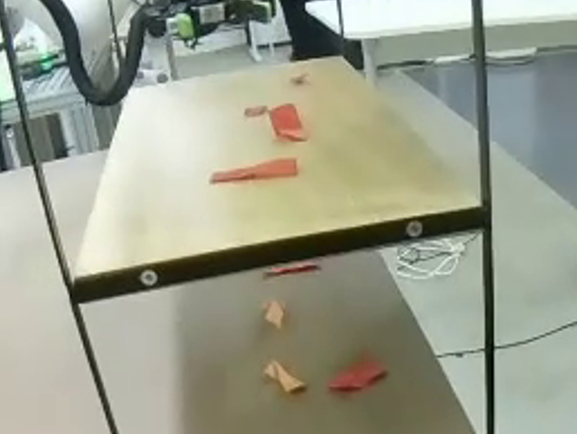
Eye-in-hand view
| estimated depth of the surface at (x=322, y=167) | 47.1 centimetres |
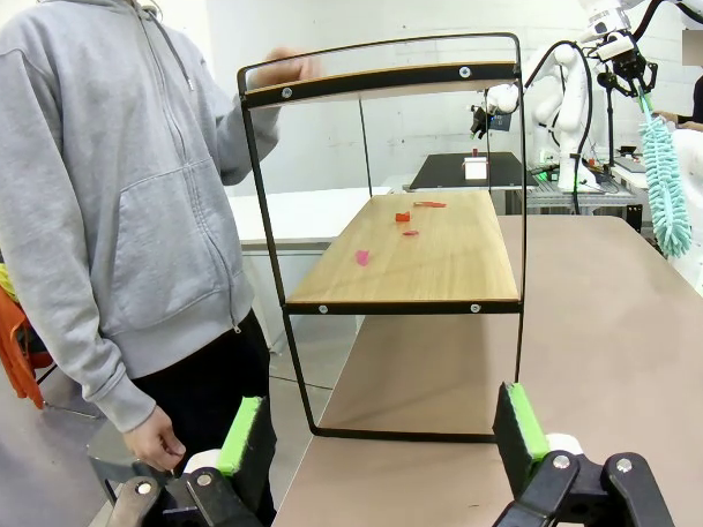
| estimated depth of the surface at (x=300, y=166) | 287.2 centimetres |
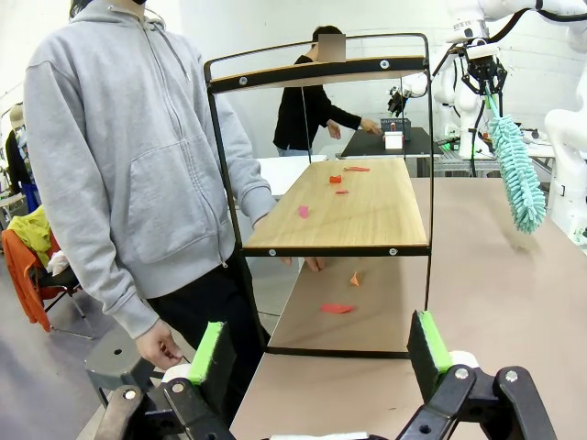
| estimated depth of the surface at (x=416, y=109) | 278.5 centimetres |
